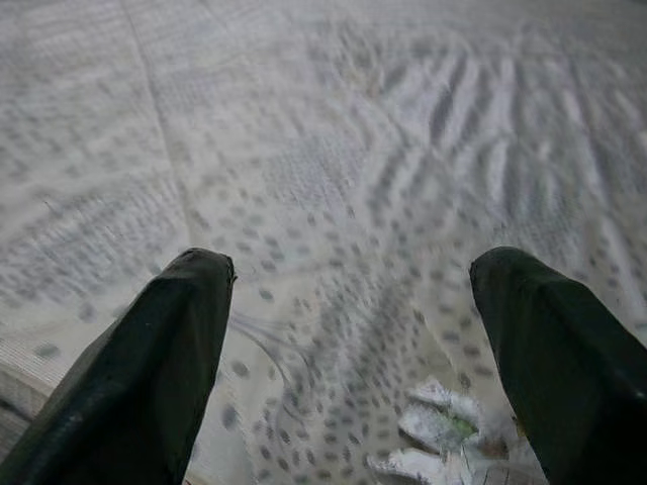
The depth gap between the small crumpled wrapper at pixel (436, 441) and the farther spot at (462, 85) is 28 cm.
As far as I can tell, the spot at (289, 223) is 24 cm from the camera.
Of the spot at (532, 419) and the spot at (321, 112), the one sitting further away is the spot at (321, 112).
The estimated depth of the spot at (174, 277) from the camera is 8 cm.
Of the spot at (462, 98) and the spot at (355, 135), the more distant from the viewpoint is the spot at (462, 98).
